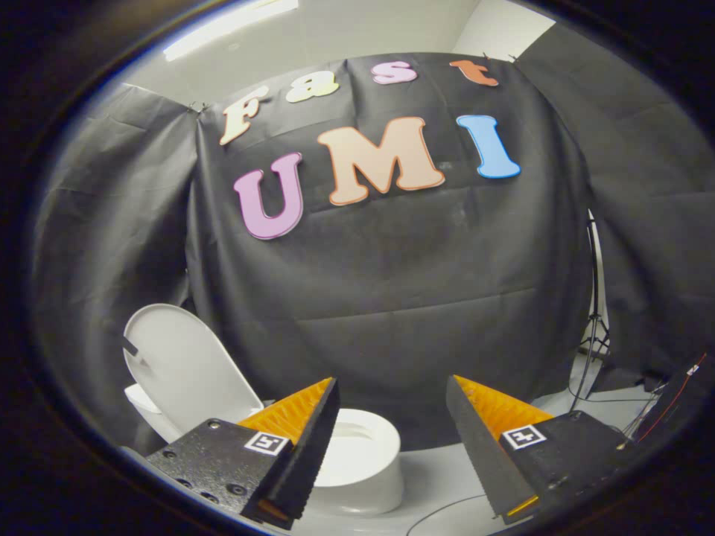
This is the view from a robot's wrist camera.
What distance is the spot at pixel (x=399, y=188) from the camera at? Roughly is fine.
Roughly 647 millimetres.
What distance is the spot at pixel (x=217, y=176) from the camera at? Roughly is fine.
Roughly 805 millimetres.
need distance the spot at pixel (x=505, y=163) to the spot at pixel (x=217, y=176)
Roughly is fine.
Roughly 1079 millimetres.
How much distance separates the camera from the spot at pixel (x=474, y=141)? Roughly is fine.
Roughly 599 millimetres.
